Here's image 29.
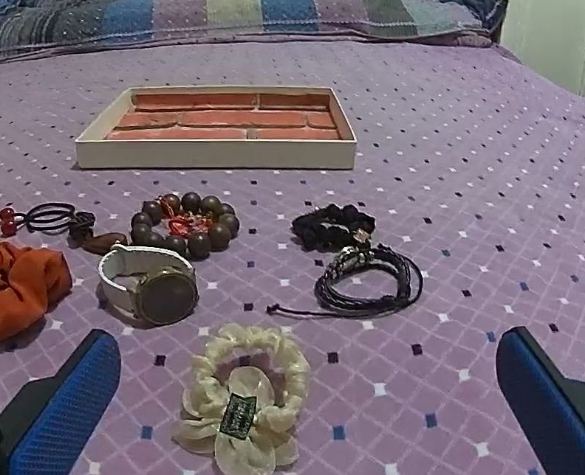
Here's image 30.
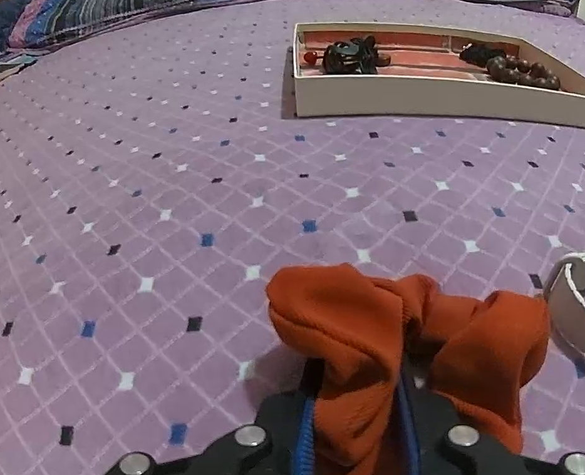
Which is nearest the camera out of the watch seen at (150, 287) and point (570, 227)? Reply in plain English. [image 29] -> That's the watch seen at (150, 287).
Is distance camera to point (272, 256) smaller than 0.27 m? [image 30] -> yes
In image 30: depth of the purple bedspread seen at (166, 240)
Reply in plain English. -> Maybe 0.198 m.
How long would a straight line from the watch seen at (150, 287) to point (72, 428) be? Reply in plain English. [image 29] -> ~0.209 m
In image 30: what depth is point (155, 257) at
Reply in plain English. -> Maybe 0.189 m.
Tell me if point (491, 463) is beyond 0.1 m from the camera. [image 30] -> no
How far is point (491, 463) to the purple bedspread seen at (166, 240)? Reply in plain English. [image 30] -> About 0.180 m apart.
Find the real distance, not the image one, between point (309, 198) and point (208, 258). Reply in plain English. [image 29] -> I'd say 0.143 m.
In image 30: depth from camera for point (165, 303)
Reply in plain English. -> Roughly 0.166 m.
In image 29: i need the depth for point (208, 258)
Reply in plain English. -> Its depth is about 0.362 m.
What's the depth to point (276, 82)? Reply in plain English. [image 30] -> Estimated at 0.372 m.
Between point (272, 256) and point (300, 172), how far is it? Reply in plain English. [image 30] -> I'd say 0.074 m.
